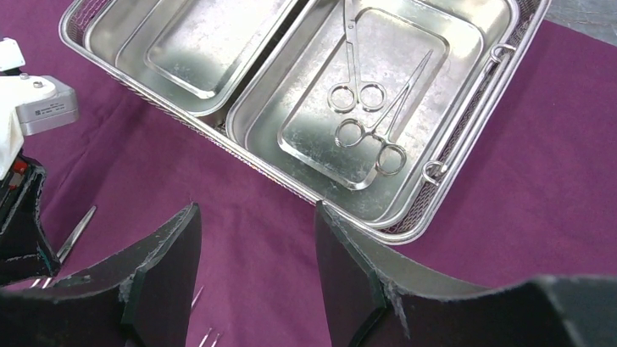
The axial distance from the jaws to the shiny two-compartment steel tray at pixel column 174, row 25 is 10.9 inches.
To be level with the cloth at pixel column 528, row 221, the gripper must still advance 3.0 inches.
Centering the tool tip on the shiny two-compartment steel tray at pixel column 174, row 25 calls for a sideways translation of 3.5 inches to the left.
